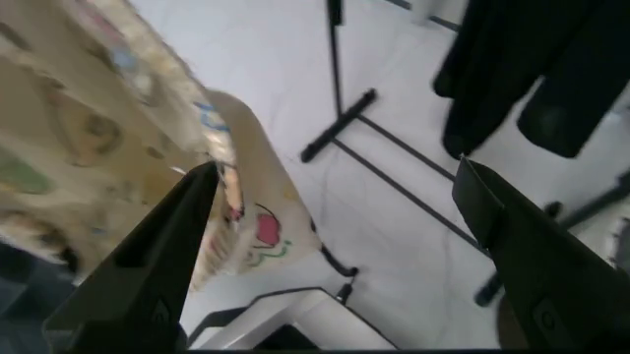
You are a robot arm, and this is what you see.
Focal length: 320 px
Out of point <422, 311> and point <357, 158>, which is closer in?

Point <422, 311>.

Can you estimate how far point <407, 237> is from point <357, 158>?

0.328 meters.

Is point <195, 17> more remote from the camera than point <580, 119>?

Yes.

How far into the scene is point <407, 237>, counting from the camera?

1.016 meters.

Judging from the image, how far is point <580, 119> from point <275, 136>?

1.012 meters.

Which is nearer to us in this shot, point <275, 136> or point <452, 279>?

Point <452, 279>.

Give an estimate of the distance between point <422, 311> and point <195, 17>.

1.716 meters.

